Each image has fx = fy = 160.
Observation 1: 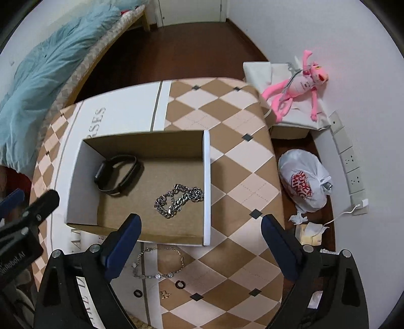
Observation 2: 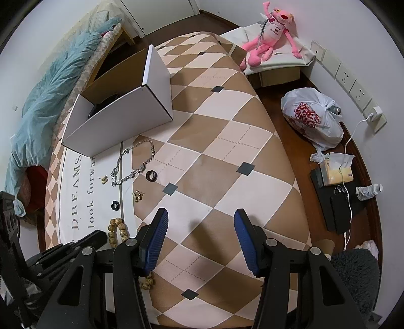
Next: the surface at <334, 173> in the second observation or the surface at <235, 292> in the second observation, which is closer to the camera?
surface at <235, 292> in the second observation
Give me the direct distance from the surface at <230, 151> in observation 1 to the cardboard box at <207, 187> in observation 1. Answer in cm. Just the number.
10.7
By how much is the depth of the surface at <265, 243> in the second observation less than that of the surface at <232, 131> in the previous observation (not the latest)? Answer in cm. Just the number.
17.3
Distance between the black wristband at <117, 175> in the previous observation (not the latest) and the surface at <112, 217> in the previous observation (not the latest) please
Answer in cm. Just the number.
6.5
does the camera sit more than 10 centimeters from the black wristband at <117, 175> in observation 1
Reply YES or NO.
YES
